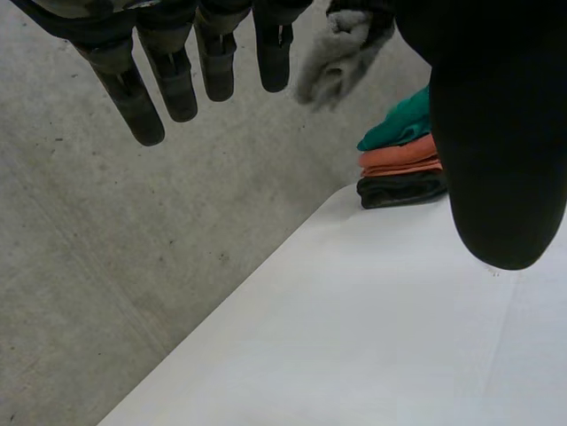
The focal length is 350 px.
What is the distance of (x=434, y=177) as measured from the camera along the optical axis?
0.603 meters

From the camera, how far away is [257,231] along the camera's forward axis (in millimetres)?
833

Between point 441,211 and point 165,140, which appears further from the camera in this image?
point 165,140

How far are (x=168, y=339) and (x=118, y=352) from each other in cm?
9.1

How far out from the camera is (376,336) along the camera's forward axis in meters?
0.400

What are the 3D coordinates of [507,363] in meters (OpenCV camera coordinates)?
(0.189, 0.125, 0.293)

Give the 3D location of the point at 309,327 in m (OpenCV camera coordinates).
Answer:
(0.035, 0.155, 0.486)

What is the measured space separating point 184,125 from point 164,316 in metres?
0.397

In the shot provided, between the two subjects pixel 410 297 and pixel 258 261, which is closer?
pixel 410 297

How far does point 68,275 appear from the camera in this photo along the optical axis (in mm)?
572

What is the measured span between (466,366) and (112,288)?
1.825 feet

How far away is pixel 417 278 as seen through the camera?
458 mm

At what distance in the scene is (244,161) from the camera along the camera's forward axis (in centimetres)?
83.9

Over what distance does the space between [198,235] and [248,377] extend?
0.351 m

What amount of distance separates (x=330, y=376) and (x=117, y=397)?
0.417m

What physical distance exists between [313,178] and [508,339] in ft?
2.355

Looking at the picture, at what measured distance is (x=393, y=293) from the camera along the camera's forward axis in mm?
455

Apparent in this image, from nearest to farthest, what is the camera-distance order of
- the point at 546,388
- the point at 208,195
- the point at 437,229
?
the point at 546,388 < the point at 437,229 < the point at 208,195

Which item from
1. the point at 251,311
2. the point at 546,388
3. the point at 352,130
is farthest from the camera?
the point at 352,130

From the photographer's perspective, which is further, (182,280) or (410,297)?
(182,280)

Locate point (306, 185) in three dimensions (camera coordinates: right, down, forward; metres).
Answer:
(0.063, -0.086, 0.966)

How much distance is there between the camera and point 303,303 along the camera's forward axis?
21.83 inches

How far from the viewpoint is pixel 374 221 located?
68.7 centimetres
